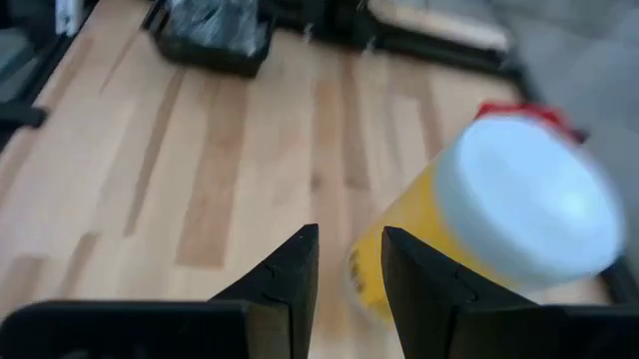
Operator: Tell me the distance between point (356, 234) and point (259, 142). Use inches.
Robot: 6.6
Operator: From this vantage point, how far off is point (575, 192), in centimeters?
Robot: 18.7
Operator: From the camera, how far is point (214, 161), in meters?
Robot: 0.381
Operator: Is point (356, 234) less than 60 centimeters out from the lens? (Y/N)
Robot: Y
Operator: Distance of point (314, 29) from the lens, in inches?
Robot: 21.1
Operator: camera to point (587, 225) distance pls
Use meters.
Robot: 0.176
